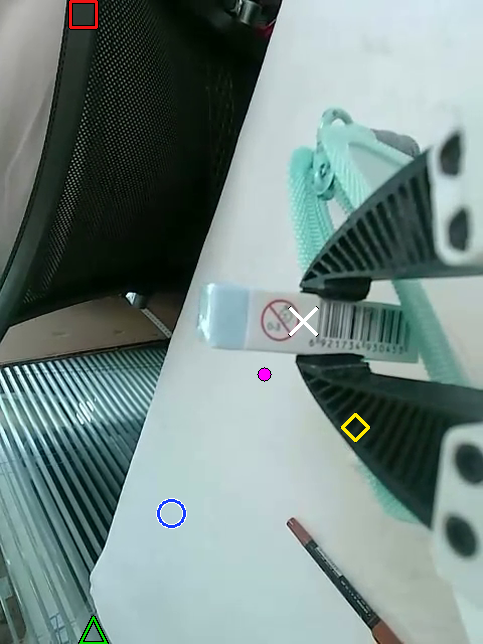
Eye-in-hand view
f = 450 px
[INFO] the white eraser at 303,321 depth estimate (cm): 13.2
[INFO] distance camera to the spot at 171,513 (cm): 51.1
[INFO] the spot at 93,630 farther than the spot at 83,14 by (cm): 29.8
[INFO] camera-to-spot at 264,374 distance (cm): 42.5
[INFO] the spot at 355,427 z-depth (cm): 10.7
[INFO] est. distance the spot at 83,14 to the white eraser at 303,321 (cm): 35.6
